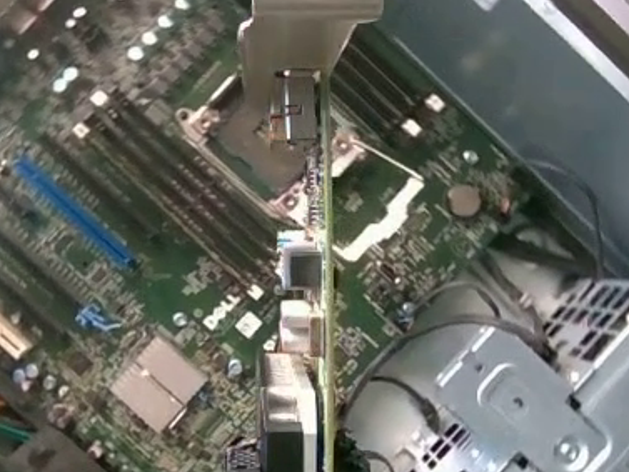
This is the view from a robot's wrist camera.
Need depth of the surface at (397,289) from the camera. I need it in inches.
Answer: 15.9
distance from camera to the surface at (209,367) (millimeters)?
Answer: 394
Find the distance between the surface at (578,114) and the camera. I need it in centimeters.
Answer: 32.1
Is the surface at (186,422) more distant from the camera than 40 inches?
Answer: no
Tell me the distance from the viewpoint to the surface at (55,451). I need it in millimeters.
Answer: 336
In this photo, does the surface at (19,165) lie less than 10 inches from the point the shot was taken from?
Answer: no
